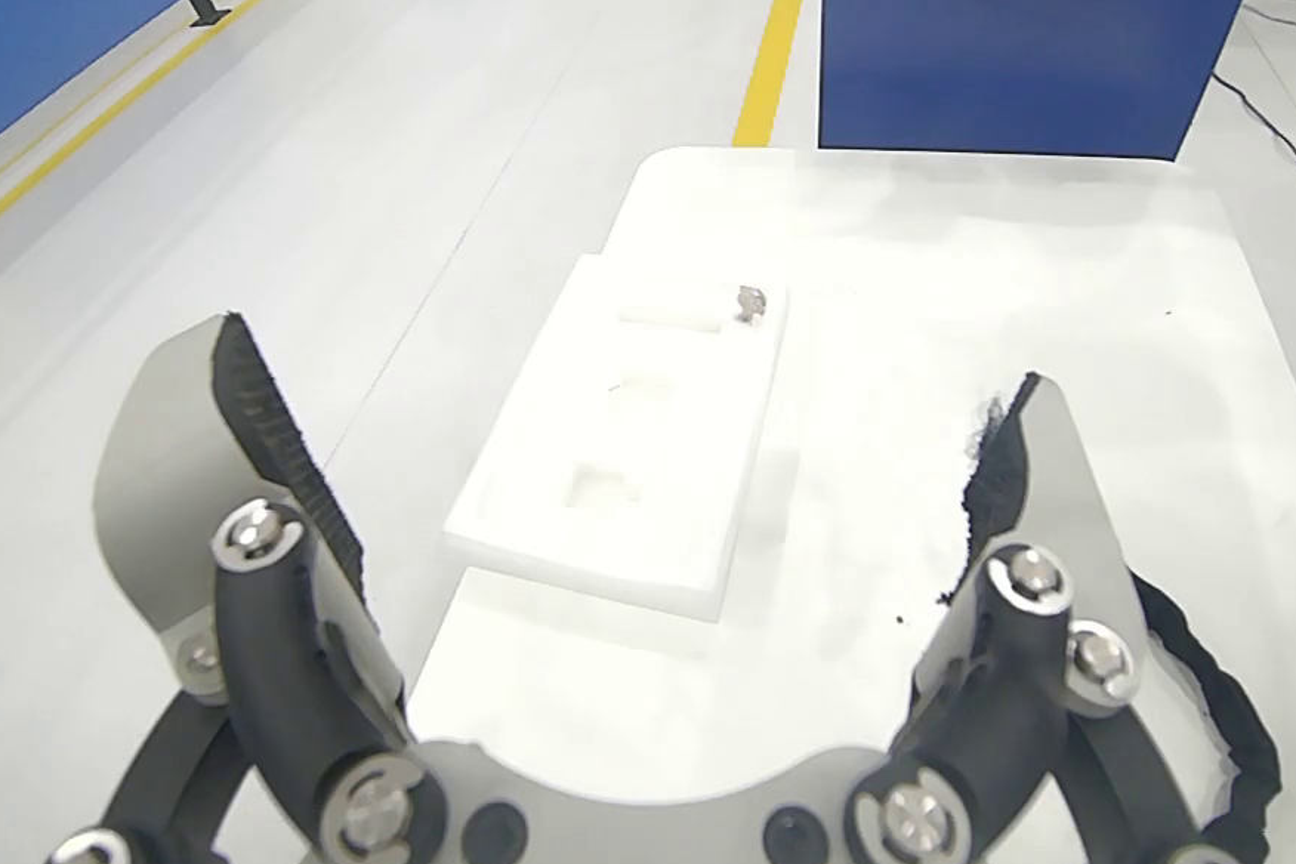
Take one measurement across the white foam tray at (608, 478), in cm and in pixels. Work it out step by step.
Real size ≈ 20.1 cm
Edges: (508, 396), (753, 452)
Size in pixels = √((753 - 508)² + (452 - 396)²) = 251 px
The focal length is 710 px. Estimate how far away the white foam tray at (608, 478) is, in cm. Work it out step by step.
Distance = focal length · real size / size in pixels = 710 · 20.1 / 251 = 56.9 cm
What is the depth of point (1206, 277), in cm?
60.7
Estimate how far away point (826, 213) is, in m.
0.74
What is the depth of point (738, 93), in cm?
202.3
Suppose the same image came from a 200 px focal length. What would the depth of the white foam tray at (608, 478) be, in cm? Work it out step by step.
Distance = focal length · real size / size in pixels = 200 · 20.1 / 251 = 16.0 cm
